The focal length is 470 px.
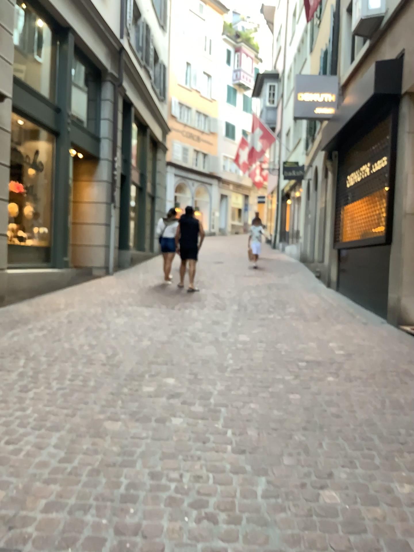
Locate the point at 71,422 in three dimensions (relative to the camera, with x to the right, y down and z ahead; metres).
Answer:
(-0.85, 0.96, 2.92)

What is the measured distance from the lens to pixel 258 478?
2320 mm

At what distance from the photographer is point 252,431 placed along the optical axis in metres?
2.85

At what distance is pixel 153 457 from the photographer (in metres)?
2.51

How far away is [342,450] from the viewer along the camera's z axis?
2.62m

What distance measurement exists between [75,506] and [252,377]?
79.8 inches

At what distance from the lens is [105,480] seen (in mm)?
2273

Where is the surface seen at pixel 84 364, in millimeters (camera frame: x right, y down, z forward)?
(-1066, 825, 4062)

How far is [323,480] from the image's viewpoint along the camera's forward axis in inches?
91.0

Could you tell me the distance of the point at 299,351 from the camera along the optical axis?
459 centimetres

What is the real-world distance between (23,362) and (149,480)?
7.30ft

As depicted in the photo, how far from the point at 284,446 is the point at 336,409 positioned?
70cm

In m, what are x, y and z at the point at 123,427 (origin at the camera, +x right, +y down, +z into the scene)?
(-0.51, 0.97, 2.87)

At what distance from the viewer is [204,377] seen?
3.83m

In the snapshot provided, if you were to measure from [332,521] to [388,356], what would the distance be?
9.13 ft

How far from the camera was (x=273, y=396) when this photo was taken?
343 centimetres
